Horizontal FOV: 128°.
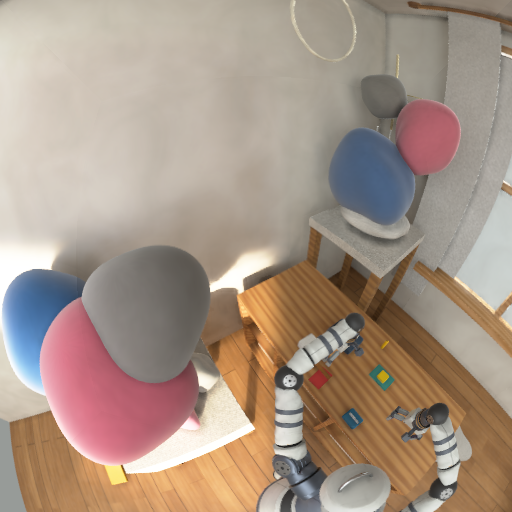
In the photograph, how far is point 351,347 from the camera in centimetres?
103.7

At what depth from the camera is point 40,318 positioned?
18.56 inches

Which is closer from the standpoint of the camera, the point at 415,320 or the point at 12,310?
the point at 12,310

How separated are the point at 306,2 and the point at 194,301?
1509mm

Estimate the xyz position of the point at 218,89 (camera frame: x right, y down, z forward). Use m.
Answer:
(-0.165, -0.731, 0.812)

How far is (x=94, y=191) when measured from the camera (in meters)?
0.778

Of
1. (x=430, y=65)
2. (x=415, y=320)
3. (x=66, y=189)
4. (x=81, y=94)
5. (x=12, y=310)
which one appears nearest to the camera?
(x=12, y=310)

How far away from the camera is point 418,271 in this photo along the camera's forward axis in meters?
1.465

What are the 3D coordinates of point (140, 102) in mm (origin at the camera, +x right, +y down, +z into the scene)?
(-456, -607, 682)

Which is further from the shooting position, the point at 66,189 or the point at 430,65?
the point at 430,65

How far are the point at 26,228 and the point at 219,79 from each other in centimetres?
108.3

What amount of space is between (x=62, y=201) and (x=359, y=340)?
156.0cm

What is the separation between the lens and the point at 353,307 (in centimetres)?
128.2

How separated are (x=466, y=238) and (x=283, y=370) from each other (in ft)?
4.868

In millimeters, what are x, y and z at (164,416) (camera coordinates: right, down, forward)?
(-208, 366, 403)

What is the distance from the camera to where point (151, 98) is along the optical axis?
0.695 metres

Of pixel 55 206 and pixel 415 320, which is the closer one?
pixel 55 206

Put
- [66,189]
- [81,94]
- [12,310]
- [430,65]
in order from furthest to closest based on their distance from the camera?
[430,65]
[66,189]
[81,94]
[12,310]

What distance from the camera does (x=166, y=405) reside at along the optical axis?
0.417 metres

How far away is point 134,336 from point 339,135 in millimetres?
1575

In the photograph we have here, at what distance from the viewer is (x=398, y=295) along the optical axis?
201.5 centimetres

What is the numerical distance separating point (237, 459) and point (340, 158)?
2055 mm

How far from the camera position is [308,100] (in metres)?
1.061
